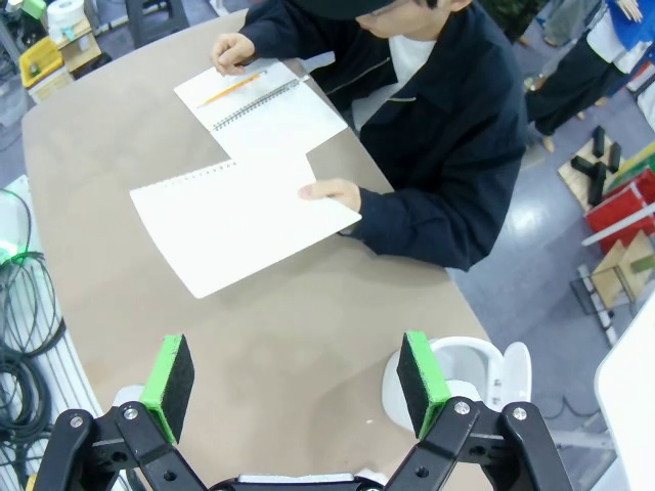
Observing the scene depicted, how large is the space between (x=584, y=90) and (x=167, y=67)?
1.703m

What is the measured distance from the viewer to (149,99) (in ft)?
2.049

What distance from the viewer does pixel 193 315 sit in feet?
1.726

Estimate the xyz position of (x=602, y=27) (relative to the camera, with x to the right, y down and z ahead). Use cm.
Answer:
(111.7, -92.1, 99.8)

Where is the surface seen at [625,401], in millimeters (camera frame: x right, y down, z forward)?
(648, 321, 573)

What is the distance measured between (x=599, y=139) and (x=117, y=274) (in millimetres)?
2697

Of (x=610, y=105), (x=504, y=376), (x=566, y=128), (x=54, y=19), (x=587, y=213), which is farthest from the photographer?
(x=610, y=105)

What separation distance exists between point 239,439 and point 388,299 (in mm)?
308

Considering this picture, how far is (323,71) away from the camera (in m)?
0.739

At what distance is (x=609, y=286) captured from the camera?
148.1cm

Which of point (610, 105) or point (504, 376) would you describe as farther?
point (610, 105)

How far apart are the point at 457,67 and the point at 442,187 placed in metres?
0.193

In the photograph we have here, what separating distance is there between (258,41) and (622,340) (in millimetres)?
967

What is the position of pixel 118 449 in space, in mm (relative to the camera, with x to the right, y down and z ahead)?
(-56, 52, 78)

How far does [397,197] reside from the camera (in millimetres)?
533

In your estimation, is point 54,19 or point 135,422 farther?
point 54,19

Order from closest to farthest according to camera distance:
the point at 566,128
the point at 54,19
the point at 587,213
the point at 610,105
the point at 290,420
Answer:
the point at 290,420, the point at 54,19, the point at 587,213, the point at 566,128, the point at 610,105

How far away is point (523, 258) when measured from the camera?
1.617 m

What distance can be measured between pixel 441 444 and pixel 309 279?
490 millimetres

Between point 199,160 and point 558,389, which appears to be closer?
point 199,160

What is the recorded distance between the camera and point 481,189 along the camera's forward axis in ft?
1.690

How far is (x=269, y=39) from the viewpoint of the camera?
0.608 meters

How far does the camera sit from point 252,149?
0.617m
